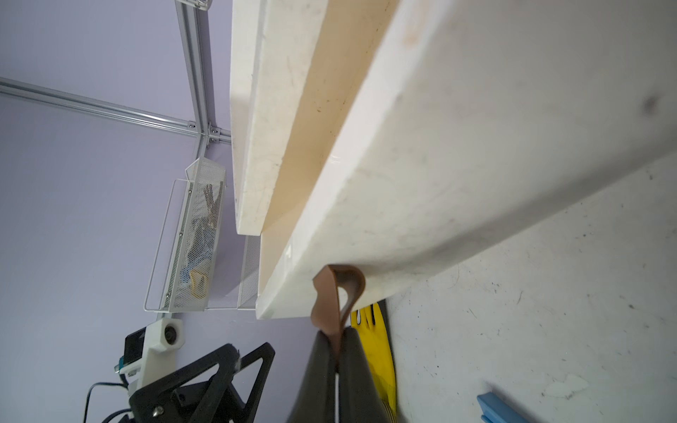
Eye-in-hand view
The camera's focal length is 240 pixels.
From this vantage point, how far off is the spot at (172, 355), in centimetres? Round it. 27 cm
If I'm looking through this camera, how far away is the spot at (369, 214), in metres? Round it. 0.06 m
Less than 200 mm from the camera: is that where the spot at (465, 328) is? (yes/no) No
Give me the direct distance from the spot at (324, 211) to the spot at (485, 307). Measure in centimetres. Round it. 27 cm
